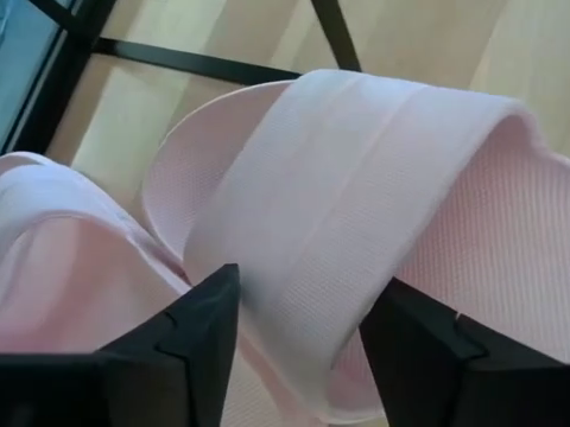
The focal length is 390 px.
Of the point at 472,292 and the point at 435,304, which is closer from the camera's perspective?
the point at 435,304

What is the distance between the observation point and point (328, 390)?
0.096 metres

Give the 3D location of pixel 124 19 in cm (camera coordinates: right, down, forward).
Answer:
(-11.0, -13.3, 25.7)

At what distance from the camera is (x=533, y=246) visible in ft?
0.380

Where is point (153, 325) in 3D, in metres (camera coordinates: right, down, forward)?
(-0.024, 0.020, 0.067)

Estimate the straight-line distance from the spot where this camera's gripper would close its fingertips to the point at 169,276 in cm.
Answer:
7.7

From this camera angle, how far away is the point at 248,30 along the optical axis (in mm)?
211

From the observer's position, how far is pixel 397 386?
0.081m

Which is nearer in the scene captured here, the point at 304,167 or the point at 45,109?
the point at 304,167

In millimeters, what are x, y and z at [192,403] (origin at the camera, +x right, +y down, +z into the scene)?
(-15, 31, 61)

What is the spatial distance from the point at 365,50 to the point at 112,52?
0.569 feet

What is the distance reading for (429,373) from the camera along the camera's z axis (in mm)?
69

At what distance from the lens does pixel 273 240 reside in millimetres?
100

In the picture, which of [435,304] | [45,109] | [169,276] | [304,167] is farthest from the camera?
[45,109]

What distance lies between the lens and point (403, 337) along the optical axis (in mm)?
78

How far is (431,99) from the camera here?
93 mm

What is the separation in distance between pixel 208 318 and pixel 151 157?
167 mm

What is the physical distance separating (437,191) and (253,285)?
0.049m

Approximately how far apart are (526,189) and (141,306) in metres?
0.163

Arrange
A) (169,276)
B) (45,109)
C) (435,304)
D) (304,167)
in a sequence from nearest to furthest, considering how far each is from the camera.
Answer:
(435,304) < (304,167) < (169,276) < (45,109)

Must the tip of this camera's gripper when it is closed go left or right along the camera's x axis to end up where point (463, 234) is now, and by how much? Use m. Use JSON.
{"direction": "right", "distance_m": 0.050}

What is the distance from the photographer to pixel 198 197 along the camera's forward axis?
0.540ft

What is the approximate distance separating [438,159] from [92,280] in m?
0.178

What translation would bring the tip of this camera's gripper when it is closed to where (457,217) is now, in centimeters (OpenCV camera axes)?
(4.8, -1.9, 1.0)

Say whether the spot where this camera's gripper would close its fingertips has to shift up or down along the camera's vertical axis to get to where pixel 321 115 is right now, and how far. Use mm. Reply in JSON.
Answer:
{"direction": "up", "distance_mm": 47}

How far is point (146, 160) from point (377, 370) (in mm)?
176
